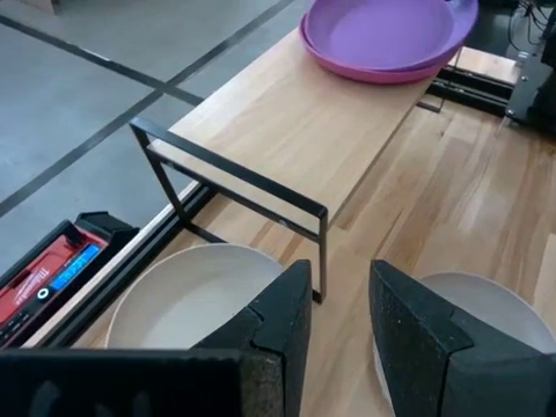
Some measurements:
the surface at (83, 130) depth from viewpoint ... 202.2 cm
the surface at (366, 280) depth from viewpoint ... 43.1 cm
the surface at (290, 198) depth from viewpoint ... 28.2 cm
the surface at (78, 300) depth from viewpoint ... 42.8 cm
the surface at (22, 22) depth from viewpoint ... 280.7 cm
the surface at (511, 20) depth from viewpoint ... 212.7 cm
